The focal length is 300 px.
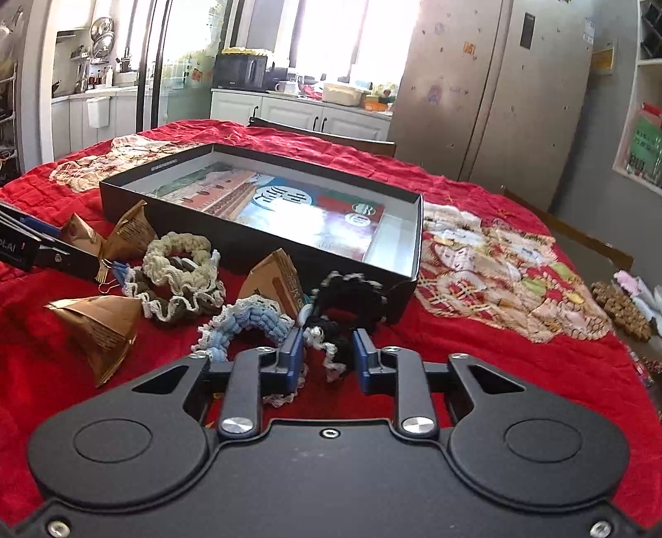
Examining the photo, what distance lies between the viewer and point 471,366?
0.08 meters

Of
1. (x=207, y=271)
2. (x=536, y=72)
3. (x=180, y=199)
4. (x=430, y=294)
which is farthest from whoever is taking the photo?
(x=536, y=72)

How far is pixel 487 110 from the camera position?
117.8cm

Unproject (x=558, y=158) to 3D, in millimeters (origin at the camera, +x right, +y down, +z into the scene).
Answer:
(1122, -498, 1140)

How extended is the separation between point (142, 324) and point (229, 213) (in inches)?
6.73

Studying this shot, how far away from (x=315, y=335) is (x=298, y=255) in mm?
89

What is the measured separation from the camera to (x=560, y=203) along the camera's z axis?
48.12 inches

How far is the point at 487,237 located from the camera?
1.348 ft

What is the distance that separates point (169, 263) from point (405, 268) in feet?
0.64

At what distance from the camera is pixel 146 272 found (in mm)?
187

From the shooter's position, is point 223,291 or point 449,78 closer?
point 223,291

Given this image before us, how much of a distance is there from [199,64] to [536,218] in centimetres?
236.4

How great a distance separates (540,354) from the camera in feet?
0.70

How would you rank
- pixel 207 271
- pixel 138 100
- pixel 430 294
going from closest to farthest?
pixel 207 271, pixel 430 294, pixel 138 100

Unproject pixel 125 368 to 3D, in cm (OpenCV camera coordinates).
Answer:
(-11.5, 6.1, 14.0)

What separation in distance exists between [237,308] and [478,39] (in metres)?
1.54

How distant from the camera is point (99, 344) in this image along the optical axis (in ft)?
0.42

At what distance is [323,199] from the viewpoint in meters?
0.38

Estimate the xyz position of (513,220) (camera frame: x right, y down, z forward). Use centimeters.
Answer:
(34.7, -7.6, 50.3)

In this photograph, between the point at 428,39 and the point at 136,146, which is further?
the point at 428,39

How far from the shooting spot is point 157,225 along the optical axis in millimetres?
242

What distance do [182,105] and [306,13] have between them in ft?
4.01

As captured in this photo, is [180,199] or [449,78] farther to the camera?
[449,78]
